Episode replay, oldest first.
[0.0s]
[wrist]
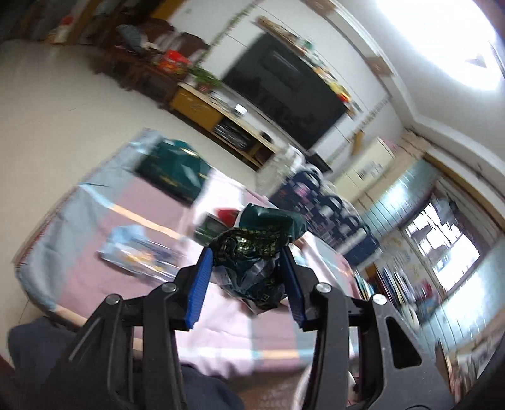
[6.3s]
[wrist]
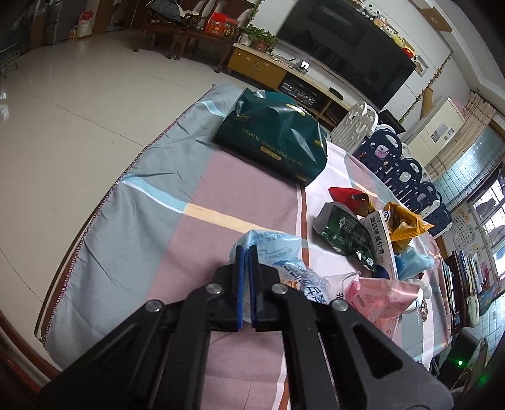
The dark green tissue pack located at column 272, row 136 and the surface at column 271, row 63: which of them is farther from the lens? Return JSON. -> {"result": "surface at column 271, row 63"}
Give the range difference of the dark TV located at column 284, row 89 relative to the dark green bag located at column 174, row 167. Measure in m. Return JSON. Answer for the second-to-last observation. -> {"result_m": 1.88}
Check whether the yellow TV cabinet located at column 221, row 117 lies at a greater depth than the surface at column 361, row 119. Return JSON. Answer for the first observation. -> {"result": false}
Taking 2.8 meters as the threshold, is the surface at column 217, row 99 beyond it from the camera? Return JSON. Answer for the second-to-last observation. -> {"result": false}
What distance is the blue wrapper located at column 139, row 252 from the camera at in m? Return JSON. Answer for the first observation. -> {"result_m": 0.24}
